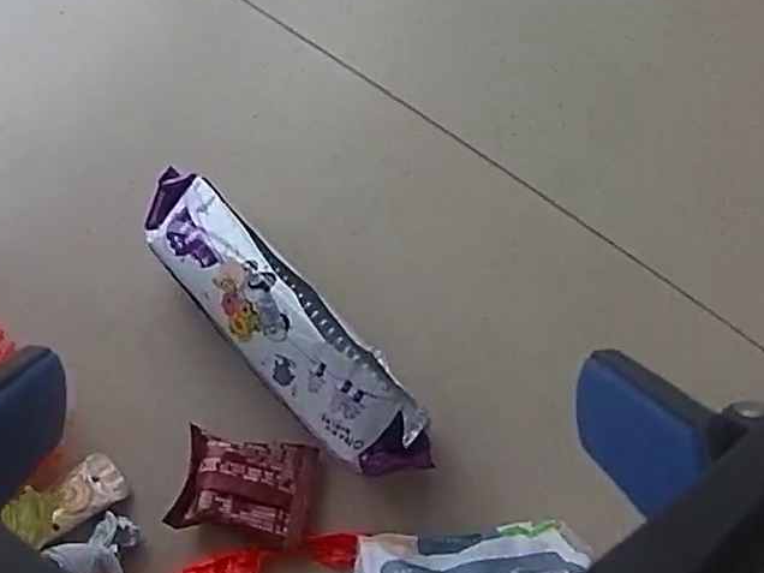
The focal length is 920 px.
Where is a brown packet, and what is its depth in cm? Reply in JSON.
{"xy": [242, 481], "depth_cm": 42.6}
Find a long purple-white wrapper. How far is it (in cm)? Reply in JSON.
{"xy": [287, 330], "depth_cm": 42.1}
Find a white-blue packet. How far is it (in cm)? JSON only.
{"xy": [467, 565], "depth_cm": 40.8}
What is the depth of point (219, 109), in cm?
57.2
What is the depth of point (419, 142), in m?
0.57
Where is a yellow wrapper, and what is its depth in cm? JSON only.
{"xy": [65, 505], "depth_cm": 42.7}
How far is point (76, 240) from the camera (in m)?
0.51
